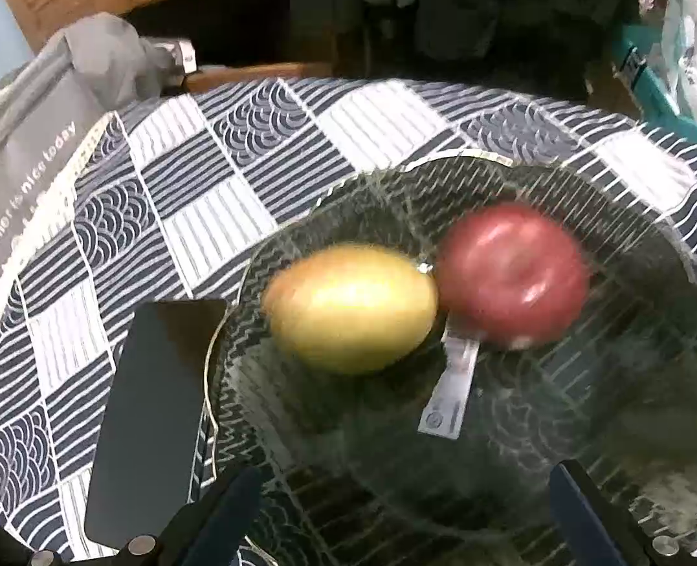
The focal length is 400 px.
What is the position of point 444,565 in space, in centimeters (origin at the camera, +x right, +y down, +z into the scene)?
(4.0, 12.3, 13.9)

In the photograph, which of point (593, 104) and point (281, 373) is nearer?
point (281, 373)

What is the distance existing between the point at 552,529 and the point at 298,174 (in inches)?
10.89

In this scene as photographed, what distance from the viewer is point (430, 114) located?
0.907 feet

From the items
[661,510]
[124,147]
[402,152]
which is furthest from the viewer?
[124,147]

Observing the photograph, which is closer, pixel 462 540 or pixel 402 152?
pixel 462 540

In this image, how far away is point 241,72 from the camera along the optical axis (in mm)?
682

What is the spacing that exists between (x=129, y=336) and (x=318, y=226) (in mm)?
143

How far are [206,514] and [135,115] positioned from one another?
0.413 m

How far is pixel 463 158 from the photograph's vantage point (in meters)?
0.216

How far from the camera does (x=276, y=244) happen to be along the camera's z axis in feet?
0.822

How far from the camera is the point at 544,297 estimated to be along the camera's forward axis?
0.518ft

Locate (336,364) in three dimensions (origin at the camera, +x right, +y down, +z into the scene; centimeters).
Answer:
(-0.6, 3.6, 17.3)

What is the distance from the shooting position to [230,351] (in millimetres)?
217

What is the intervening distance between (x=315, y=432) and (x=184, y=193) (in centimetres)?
22.0

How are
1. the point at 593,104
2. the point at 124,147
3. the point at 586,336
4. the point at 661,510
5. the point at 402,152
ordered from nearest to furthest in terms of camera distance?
1. the point at 661,510
2. the point at 586,336
3. the point at 402,152
4. the point at 124,147
5. the point at 593,104

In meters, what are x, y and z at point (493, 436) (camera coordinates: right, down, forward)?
(0.070, 0.074, 0.174)

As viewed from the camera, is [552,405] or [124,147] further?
[124,147]

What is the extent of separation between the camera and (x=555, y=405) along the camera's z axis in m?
0.176

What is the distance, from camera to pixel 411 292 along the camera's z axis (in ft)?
0.569

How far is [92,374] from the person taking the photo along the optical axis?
0.759 ft

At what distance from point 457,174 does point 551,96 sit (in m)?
0.525

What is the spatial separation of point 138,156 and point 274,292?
0.841 ft
